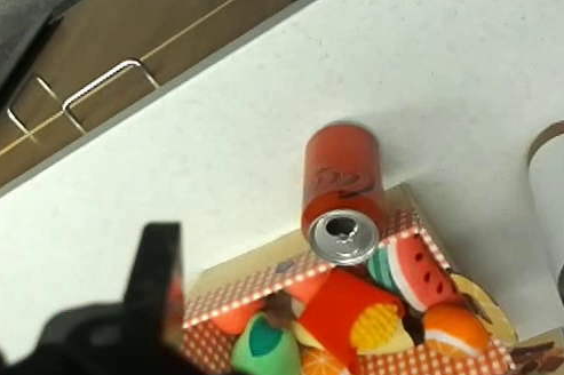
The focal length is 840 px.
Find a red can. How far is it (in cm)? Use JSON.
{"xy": [344, 177], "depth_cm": 67.7}
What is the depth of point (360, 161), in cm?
70.0
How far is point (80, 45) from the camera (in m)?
1.248
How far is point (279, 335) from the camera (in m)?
0.792
